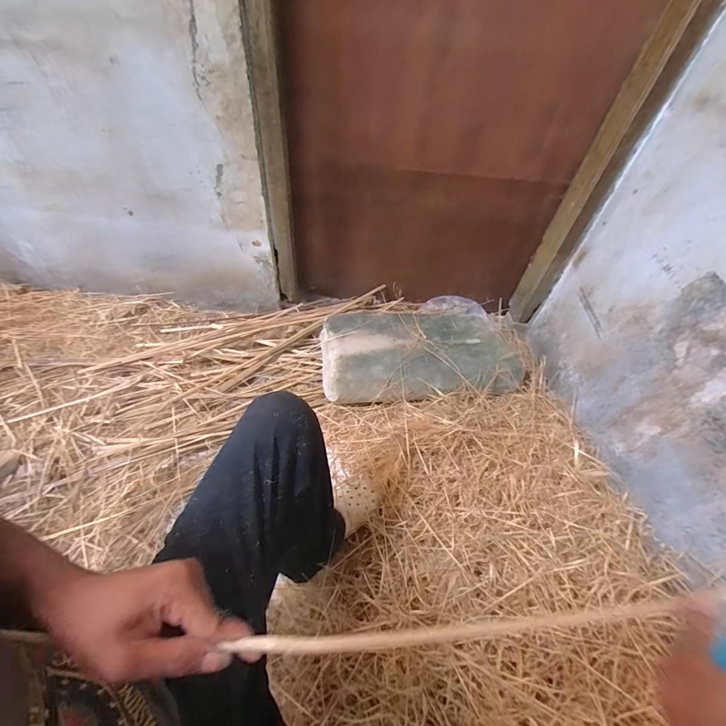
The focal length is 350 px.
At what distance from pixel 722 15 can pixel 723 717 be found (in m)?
1.098

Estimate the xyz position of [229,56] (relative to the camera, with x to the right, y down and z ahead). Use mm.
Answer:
(-287, -660, 761)

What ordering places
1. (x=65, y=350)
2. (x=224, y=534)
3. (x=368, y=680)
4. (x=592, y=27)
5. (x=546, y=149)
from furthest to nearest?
(x=65, y=350) → (x=546, y=149) → (x=592, y=27) → (x=368, y=680) → (x=224, y=534)

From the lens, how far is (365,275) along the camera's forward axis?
1.324 m

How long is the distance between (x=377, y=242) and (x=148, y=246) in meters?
0.749

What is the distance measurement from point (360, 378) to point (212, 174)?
0.681m

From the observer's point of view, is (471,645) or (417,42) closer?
(471,645)

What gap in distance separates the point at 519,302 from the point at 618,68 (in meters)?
0.654

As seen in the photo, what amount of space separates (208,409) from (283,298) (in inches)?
19.28

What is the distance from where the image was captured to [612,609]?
578 mm

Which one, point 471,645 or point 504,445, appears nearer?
point 471,645

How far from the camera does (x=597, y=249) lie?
97.5cm

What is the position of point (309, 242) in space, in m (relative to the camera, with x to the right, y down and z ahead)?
(-0.190, -0.428, 1.257)

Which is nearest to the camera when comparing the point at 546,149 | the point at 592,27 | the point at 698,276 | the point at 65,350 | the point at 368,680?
the point at 368,680

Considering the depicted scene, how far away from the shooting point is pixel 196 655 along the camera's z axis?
9.54 inches

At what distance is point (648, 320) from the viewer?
0.775m

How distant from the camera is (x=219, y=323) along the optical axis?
1.226 m

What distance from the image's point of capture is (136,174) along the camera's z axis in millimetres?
963

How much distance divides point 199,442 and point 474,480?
724mm

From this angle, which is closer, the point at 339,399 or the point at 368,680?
the point at 368,680

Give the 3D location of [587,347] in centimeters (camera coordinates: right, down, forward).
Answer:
(61.5, -4.2, 96.9)

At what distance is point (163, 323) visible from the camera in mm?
1217

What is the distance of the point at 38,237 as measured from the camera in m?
1.118
